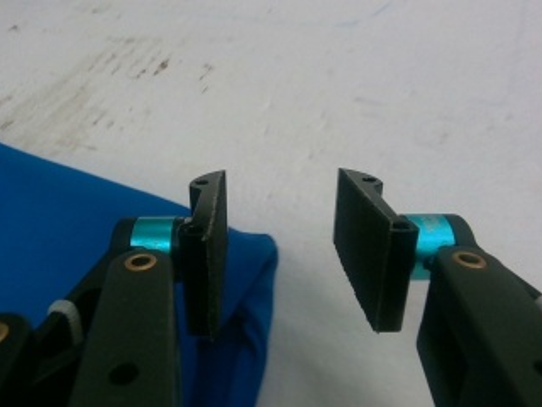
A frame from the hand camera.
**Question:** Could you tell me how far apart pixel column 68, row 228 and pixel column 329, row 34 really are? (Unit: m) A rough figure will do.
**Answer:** 0.18

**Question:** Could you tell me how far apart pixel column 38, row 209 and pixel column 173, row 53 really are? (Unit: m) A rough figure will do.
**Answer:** 0.14

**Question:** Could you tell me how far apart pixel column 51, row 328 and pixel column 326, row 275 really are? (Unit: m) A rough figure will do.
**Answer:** 0.09

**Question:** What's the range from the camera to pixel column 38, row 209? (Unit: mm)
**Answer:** 156

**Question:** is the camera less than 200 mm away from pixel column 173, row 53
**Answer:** No

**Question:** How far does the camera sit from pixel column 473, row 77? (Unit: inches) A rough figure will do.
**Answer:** 7

